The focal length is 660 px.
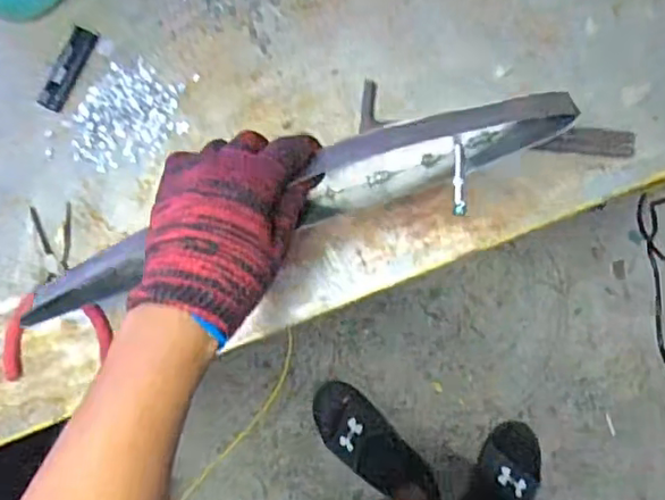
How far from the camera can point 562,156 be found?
0.55m

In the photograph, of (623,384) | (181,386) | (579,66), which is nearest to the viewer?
(181,386)

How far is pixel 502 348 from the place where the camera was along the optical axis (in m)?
1.28

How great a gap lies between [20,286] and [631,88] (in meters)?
0.56

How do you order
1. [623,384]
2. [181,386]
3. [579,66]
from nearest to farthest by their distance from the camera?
[181,386] < [579,66] < [623,384]

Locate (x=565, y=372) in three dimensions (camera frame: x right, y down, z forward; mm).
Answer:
(446, 233, 1267)

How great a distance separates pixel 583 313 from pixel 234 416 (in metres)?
0.71

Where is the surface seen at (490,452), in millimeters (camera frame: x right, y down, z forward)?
(303, 388, 1269)

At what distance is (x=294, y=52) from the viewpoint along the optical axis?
23.13 inches

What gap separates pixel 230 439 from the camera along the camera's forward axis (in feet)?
4.34

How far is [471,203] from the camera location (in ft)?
1.85

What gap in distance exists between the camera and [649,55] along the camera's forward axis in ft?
1.83

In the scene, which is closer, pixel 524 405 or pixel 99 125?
pixel 99 125

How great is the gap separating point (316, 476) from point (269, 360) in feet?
0.80

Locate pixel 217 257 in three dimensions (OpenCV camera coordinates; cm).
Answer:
(-6.8, 0.4, 38.9)

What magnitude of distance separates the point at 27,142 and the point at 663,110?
1.845ft

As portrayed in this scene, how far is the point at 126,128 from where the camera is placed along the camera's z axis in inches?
23.60

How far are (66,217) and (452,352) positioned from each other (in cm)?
87.9

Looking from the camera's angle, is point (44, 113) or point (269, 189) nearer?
point (269, 189)

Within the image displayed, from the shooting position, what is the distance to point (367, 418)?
50.19 inches

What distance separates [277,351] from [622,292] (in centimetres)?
67.7

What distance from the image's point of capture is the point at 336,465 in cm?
129.4

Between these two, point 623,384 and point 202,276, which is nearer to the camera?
point 202,276
